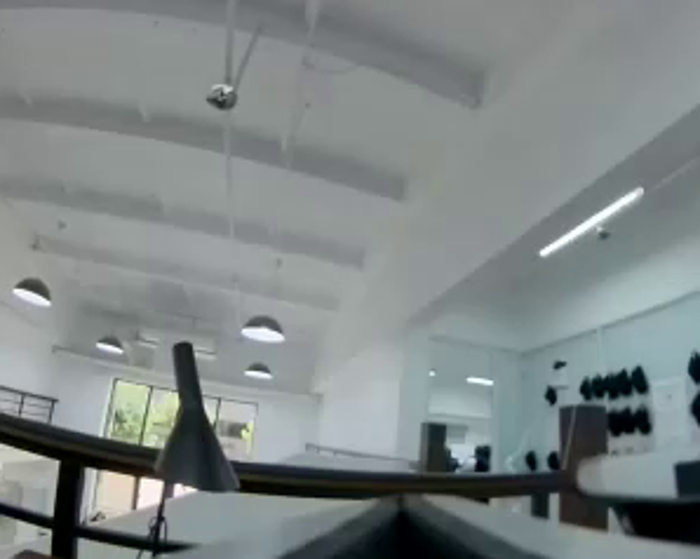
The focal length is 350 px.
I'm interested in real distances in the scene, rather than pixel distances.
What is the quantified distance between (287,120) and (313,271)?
9.029 ft

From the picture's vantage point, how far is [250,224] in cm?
510.7

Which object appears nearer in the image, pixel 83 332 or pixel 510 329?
pixel 510 329

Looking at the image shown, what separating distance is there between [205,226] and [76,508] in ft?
15.42

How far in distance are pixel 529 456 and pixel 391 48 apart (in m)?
4.57

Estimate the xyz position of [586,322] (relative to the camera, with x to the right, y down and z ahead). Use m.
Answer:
(2.619, 0.435, 3.425)

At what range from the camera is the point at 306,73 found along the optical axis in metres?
3.02

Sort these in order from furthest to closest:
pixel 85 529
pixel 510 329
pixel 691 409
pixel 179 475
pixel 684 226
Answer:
pixel 510 329
pixel 684 226
pixel 691 409
pixel 85 529
pixel 179 475

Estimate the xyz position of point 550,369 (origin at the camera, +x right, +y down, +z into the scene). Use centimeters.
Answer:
(242.7, 106.2, 378.5)

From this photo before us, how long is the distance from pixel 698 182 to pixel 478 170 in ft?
7.08

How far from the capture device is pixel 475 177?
2631 millimetres

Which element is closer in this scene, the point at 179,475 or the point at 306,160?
the point at 179,475

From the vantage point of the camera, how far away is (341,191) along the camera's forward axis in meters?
4.33

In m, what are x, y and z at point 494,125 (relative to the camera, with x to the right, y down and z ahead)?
(1.080, -1.210, 2.524)

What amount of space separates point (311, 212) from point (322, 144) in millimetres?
1147

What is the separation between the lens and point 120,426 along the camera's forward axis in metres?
6.62

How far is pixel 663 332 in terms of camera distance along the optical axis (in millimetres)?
2516

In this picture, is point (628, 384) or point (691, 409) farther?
point (628, 384)

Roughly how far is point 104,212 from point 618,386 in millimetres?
6801

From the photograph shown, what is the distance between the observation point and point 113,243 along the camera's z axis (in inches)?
219.84

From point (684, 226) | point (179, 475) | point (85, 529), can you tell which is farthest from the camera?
point (684, 226)

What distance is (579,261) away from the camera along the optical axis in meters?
3.71

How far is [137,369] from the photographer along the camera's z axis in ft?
23.20
